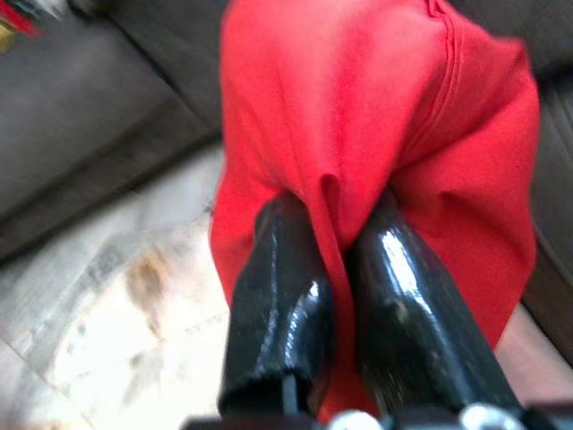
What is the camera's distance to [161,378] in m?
0.662

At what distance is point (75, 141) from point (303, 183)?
86.3cm

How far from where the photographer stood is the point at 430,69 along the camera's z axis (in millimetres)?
71

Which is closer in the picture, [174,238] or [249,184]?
[249,184]

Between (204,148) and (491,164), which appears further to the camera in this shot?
(204,148)

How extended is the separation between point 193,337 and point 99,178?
46.3cm

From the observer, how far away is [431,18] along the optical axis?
74 millimetres

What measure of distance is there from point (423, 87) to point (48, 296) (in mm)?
1105

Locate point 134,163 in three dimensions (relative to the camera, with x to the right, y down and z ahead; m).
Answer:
(-0.362, -0.108, 0.861)

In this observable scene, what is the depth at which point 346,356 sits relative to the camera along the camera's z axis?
6.2cm

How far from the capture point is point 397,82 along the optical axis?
7.0 cm

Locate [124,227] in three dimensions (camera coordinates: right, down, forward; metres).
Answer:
(-0.420, 0.049, 0.931)

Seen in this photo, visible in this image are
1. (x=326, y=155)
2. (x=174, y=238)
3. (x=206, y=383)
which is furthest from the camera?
(x=174, y=238)

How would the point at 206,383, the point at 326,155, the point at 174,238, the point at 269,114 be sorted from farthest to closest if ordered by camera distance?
the point at 174,238
the point at 206,383
the point at 269,114
the point at 326,155

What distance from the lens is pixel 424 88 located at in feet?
0.230

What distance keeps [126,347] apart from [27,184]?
434mm

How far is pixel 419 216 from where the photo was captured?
0.089 meters

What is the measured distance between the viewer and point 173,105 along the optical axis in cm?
78.8

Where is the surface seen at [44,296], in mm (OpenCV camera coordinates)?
(-635, 228, 944)

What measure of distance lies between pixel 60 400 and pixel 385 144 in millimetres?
949

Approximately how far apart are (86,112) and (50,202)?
0.287 m

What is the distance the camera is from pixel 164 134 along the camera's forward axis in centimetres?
82.7

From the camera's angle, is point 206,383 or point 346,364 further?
point 206,383
